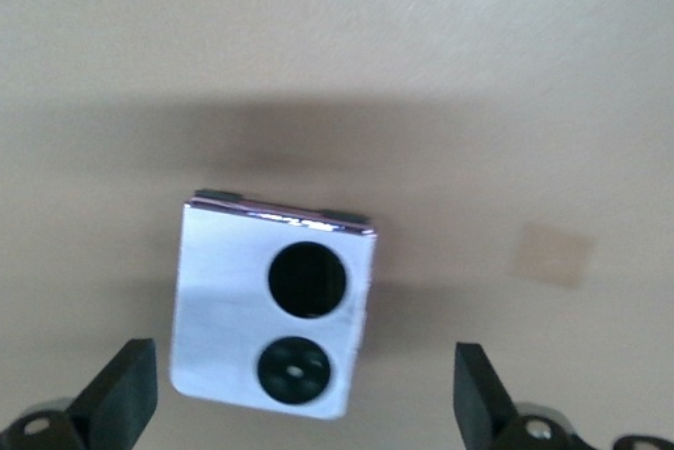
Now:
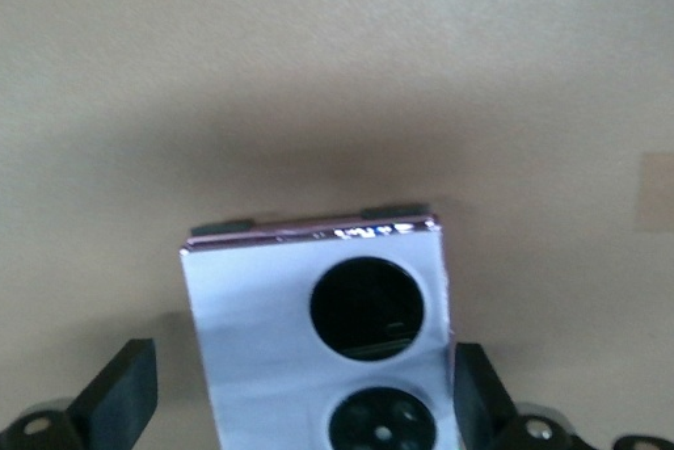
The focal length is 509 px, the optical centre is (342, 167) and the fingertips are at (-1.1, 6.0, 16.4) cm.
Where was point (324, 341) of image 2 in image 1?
[271, 296]
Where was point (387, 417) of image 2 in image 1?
[300, 360]
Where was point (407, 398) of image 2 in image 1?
[317, 350]
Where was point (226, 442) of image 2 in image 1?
[177, 351]
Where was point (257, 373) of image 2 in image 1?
[216, 307]
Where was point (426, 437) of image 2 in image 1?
[323, 380]
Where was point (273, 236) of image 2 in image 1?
[255, 212]
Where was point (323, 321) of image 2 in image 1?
[274, 281]
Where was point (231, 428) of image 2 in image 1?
[184, 342]
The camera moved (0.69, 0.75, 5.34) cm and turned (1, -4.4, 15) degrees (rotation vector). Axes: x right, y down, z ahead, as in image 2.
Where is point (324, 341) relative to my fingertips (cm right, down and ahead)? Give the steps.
Same point in image 1: (271, 296)
Lens distortion: small
With the camera's turn undone = (271, 296) rotated by (-1, 4.4, -15) degrees = (347, 314)
Shift in y = 314 - 341 = -27 px
Pixels from centre = 314 - 167 = 147 px
Depth = (focal length * move down - pixels from centre * move ahead) / shift = (509 * 0.75 - 147 * 5.34) / (-27) = (381.75 - 784.98) / (-27) = -403.23 / (-27) = 14.9 cm
Right of the camera = (x - centre x) * depth / focal length = (324 - 342) * 14.9 / 509 = -0.5 cm
Down from the camera = (y - centre y) * depth / focal length = (341 - 167) * 14.9 / 509 = 5.1 cm
From the fingertips = (right, down, depth) - fingertips = (-0.5, 5.1, 14.9) - (-1.1, 6.0, 16.4) = (0.6, -0.9, -1.5) cm
Between the fingers? maybe
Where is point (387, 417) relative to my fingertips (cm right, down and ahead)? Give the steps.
Same point in image 1: (300, 360)
Lens distortion: small
With the camera's turn undone = (300, 360) rotated by (-1, 4.4, -15) degrees = (391, 369)
Shift in y = 369 - 417 = -48 px
Pixels from centre = 369 - 167 = 202 px
Depth = (focal length * move down - pixels from centre * move ahead) / shift = (509 * 0.75 - 202 * 5.34) / (-48) = (381.75 - 1078.68) / (-48) = -696.93 / (-48) = 14.5 cm
Right of the camera = (x - centre x) * depth / focal length = (387 - 342) * 14.5 / 509 = 1.3 cm
Down from the camera = (y - centre y) * depth / focal length = (417 - 167) * 14.5 / 509 = 7.1 cm
From the fingertips = (right, down, depth) - fingertips = (1.3, 7.1, 14.5) - (-1.1, 6.0, 16.4) = (2.4, 1.1, -1.9) cm
Between the fingers? maybe
